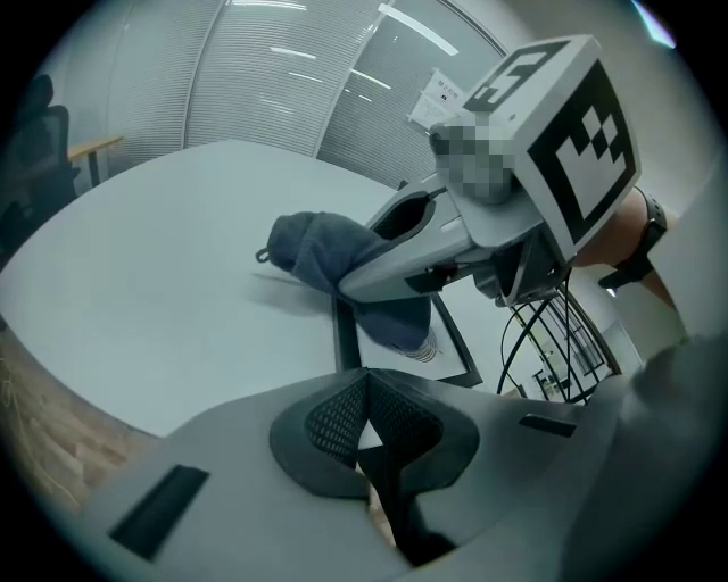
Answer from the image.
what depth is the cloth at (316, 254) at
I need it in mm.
123
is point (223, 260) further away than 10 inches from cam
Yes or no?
No
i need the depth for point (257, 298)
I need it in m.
0.123
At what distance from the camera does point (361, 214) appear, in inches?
13.8
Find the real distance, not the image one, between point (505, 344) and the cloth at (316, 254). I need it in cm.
34.1
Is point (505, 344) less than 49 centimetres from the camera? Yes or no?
Yes
